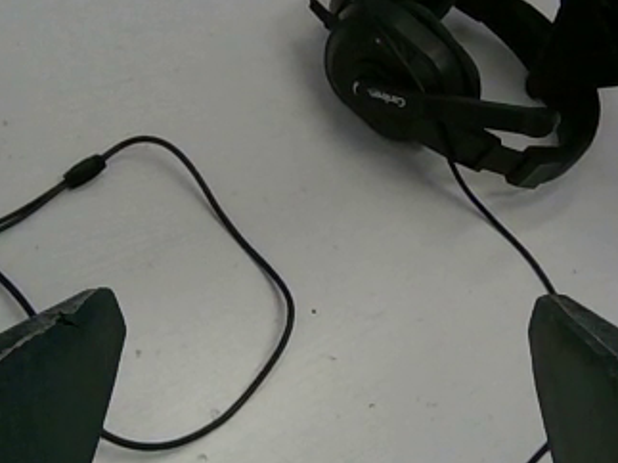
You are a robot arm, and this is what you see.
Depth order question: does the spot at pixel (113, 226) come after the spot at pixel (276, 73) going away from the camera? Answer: nope
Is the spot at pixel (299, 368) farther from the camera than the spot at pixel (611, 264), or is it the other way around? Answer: the spot at pixel (611, 264)
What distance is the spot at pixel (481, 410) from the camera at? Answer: 0.390m
